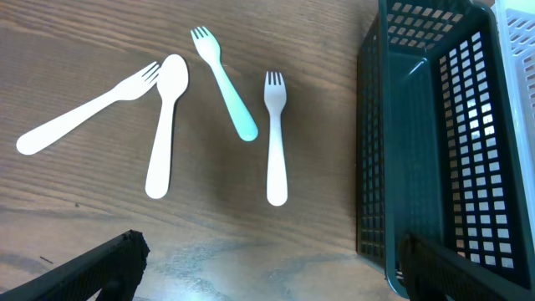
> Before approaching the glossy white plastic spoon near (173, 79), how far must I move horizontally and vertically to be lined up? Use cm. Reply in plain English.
To line the gripper up with the glossy white plastic spoon near (173, 79), it should move 11.0 cm left and 1.0 cm up.
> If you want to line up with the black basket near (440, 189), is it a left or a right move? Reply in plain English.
To center on the black basket, the arm must translate right.
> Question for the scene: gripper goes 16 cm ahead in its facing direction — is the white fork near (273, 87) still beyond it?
Yes
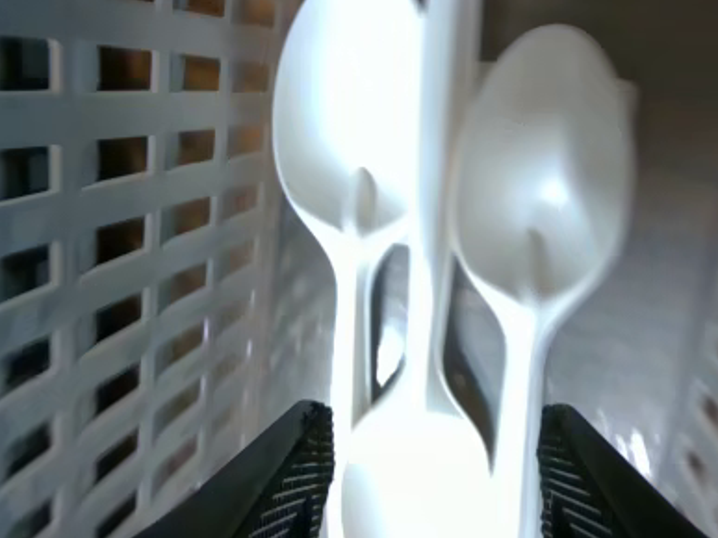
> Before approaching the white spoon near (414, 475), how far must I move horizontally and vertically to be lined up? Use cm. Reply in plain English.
To line the gripper up with the white spoon near (414, 475), it should move 0.5 cm left and 4.6 cm down.
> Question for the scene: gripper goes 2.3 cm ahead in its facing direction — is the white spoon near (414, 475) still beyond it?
Yes
